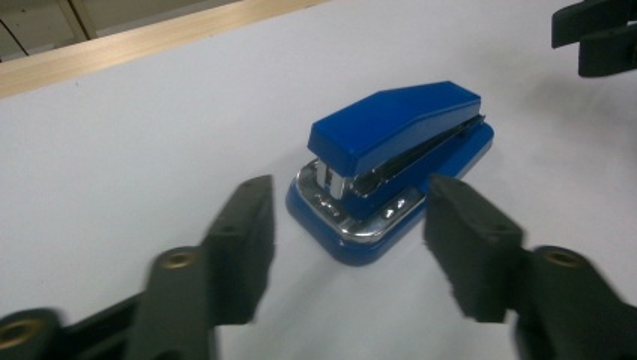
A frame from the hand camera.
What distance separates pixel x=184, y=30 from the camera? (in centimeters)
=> about 34 cm
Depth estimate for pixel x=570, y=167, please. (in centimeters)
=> about 20 cm
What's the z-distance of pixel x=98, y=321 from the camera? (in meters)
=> about 0.06 m
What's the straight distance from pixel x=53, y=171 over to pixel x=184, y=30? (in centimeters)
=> about 22 cm
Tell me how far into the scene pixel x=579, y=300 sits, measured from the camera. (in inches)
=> about 2 in
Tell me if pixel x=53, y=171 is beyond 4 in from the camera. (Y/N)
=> Y
